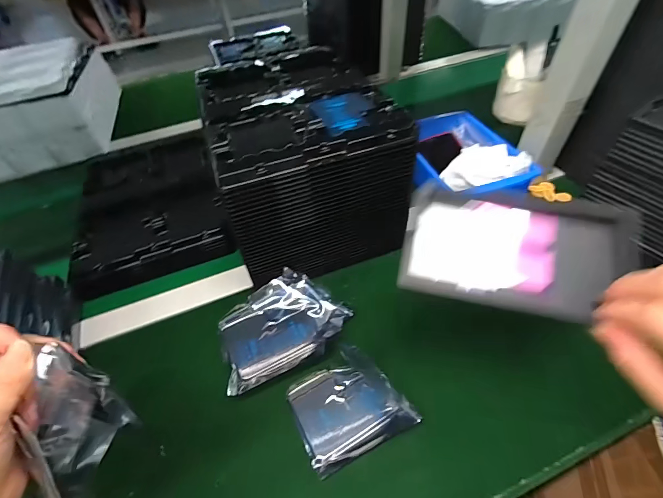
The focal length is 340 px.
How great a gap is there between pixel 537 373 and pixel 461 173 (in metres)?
0.272

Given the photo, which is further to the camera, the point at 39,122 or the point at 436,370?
the point at 39,122

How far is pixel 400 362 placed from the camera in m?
0.411

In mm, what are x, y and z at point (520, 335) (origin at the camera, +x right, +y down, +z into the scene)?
(206, 95, 367)

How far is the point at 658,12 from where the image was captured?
38.6 centimetres

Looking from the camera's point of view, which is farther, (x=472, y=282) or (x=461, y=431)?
(x=461, y=431)

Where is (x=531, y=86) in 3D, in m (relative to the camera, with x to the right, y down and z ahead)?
(0.272, -0.221, 0.456)

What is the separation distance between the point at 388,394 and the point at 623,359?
0.625 feet

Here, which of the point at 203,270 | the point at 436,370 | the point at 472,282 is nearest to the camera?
the point at 472,282

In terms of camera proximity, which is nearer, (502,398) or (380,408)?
(380,408)

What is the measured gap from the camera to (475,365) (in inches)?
15.11

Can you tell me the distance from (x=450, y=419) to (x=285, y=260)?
26.1 cm

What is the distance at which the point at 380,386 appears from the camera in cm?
34.1

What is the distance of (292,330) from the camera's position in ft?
1.223

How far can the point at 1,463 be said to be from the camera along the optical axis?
0.197 metres

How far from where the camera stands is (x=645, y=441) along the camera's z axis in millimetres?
381

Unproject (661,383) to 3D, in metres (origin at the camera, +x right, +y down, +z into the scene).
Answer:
(0.205, 0.084, 0.209)

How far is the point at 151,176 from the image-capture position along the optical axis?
55.4 cm

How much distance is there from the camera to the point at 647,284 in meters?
0.210

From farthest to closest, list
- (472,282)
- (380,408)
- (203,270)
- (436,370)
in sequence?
(203,270) > (436,370) > (380,408) > (472,282)

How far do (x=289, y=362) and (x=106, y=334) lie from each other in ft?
0.778

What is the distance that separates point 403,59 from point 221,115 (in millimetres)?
598

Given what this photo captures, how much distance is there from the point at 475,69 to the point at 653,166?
24.89 inches
